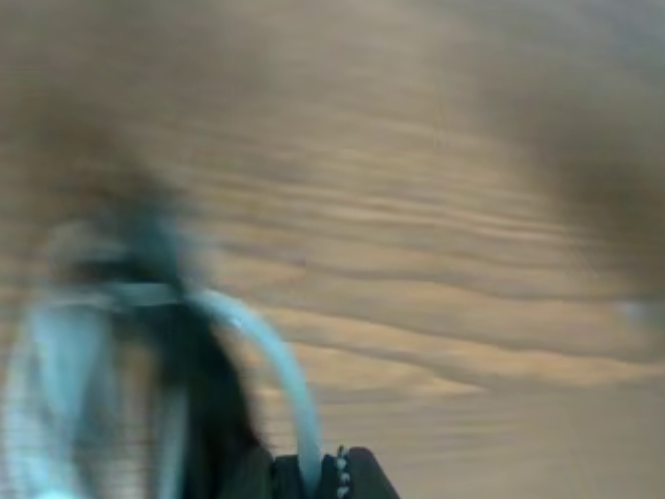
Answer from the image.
[INFO] depth reading for the spot at (x=445, y=405) (cm): 31
[INFO] the spot at (x=493, y=71) camera distance (cm): 35
[INFO] the spot at (x=350, y=369) camera depth (cm): 29
[INFO] the spot at (x=547, y=21) observed depth (cm): 37
[INFO] Euclidean the spot at (x=445, y=405)–the spot at (x=489, y=161) (cm): 13
